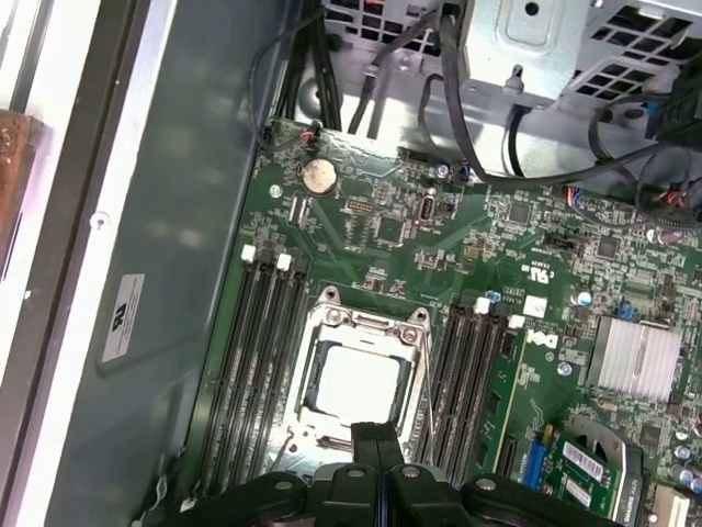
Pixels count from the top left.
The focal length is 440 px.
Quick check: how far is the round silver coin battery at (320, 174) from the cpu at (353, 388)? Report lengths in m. Approximately 0.126 metres.
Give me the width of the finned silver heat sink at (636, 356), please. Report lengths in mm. Approximately 47 millimetres.
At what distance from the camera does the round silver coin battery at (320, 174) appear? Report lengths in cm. Approximately 25.6 centimetres.
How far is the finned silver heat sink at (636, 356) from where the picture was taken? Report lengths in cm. Approximately 25.0 centimetres.
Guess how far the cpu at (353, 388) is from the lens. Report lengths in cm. Approximately 25.1 centimetres.
